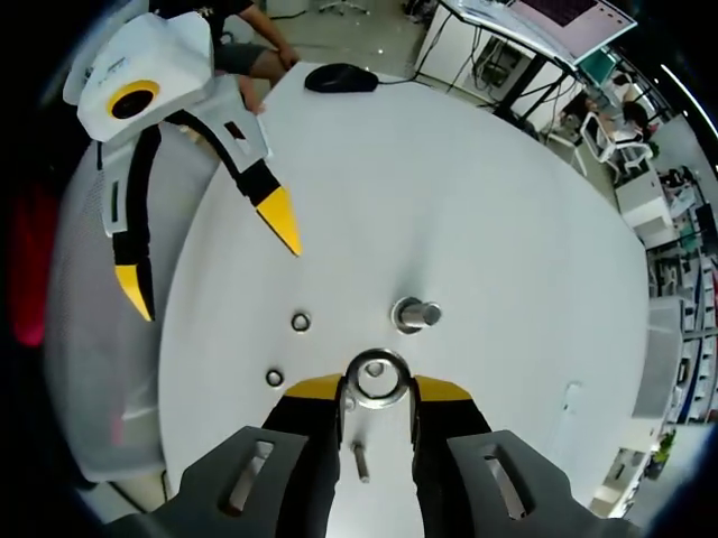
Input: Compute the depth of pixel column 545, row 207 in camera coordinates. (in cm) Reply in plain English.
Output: That's 29.0 cm.
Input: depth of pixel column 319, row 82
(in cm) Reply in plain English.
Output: Close to 25.4 cm.
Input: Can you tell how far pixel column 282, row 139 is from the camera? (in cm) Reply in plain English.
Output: 24.9 cm.
